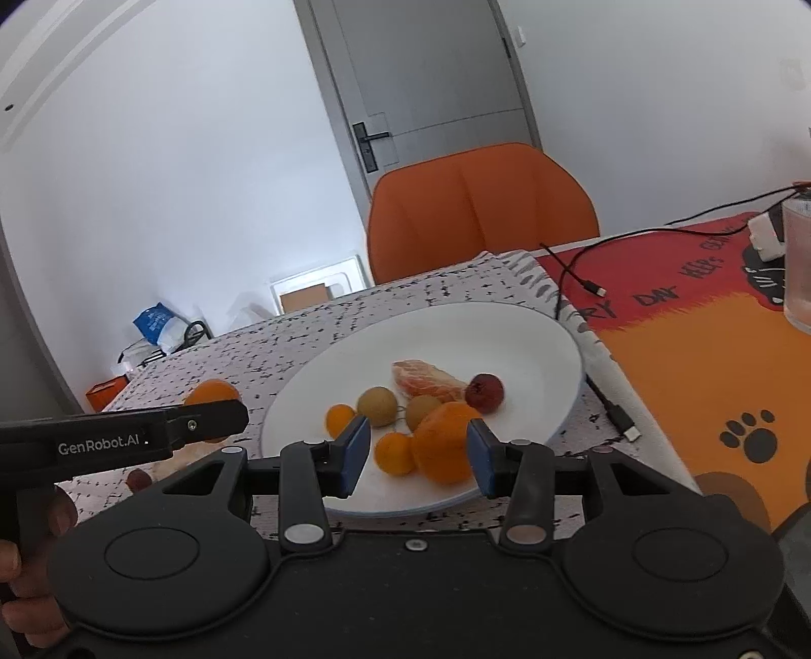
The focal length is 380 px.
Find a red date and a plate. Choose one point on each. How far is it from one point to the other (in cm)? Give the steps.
Red date: pixel (485, 391), depth ≈ 22.0 cm
Plate: pixel (537, 351), depth ≈ 23.9 cm
Offset across the image ≈ 4.4 cm
Depth offset = 23.9 - 22.0 = 1.9 cm
Straight-line distance = √(offset across the image² + depth offset²) = √(4.4² + 1.9²) = 4.8 cm
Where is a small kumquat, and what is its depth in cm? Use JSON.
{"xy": [395, 453], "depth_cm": 19.6}
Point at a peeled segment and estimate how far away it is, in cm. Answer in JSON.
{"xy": [427, 379], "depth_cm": 24.9}
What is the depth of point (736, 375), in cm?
18.9
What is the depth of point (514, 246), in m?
0.752
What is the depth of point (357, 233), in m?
1.671
